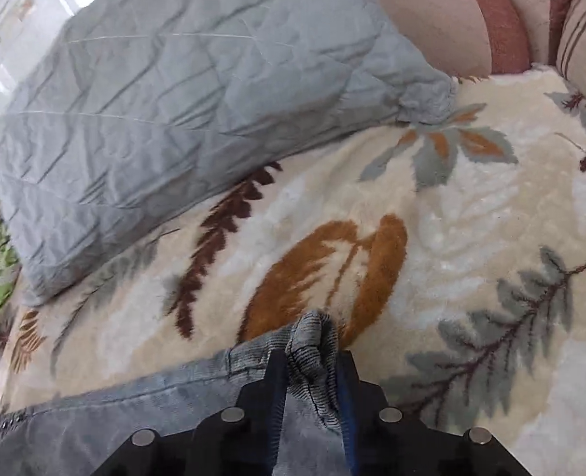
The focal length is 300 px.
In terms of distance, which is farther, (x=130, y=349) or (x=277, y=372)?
(x=130, y=349)

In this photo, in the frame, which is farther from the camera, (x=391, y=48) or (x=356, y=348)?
(x=391, y=48)

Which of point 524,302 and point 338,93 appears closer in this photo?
point 524,302

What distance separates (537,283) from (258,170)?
25.3cm

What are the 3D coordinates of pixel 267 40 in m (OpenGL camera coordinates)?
(-0.024, 0.171, -0.214)

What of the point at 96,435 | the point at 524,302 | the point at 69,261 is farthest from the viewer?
the point at 69,261

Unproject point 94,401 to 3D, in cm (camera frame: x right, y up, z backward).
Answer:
(-18.1, -13.7, -19.1)

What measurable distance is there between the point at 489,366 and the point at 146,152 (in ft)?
1.007

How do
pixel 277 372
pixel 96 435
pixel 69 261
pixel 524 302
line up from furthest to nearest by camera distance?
pixel 69 261
pixel 96 435
pixel 524 302
pixel 277 372

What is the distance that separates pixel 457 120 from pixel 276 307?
0.810 ft

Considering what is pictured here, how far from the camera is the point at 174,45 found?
22.5cm

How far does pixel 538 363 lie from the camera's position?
0.109 meters

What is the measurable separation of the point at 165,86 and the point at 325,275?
0.222 m

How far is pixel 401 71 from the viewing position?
0.718ft

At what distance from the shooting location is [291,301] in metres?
0.193

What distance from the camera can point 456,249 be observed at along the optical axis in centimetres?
17.1

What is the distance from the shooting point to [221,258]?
24.1 cm

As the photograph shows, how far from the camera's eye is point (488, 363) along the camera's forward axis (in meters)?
0.124

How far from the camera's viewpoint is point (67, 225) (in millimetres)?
267

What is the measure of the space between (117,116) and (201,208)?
0.446 ft

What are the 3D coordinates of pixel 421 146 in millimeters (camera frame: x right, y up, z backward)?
(110, 84, -236)

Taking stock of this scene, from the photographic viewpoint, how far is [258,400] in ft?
0.267

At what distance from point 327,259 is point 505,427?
6.11 inches
